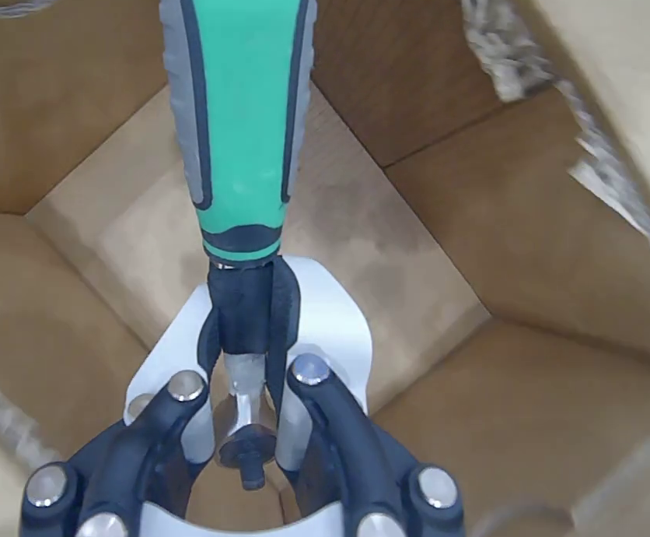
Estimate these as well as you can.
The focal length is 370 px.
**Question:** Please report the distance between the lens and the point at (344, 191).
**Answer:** The camera is 284 mm from the point at (344, 191).

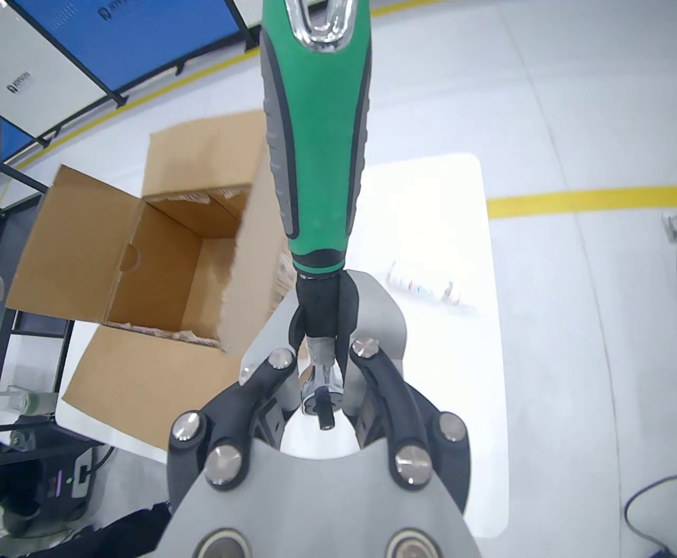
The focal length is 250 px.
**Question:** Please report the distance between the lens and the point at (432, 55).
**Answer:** The camera is 1357 mm from the point at (432, 55).

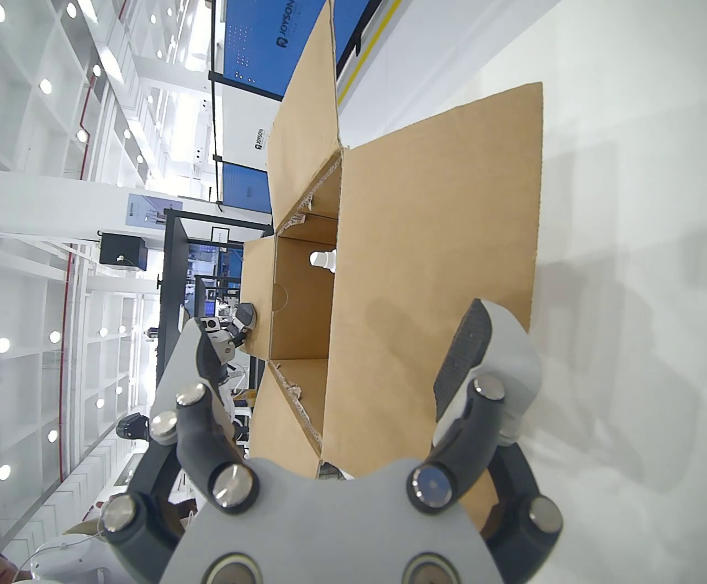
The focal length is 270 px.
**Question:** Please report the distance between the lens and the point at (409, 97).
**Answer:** The camera is 1544 mm from the point at (409, 97).

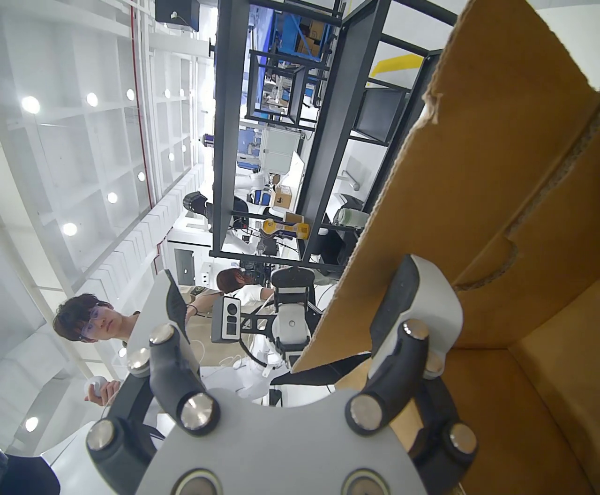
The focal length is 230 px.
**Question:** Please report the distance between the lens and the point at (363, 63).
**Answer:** The camera is 523 mm from the point at (363, 63).

